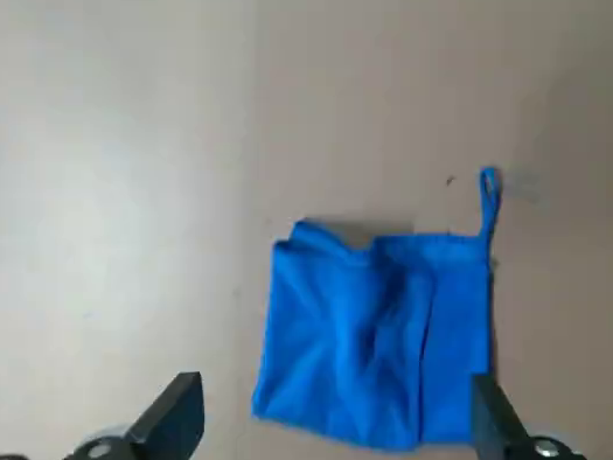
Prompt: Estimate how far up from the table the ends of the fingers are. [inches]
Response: 6

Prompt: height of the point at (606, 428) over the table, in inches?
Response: 0

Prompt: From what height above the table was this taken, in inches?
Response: 11

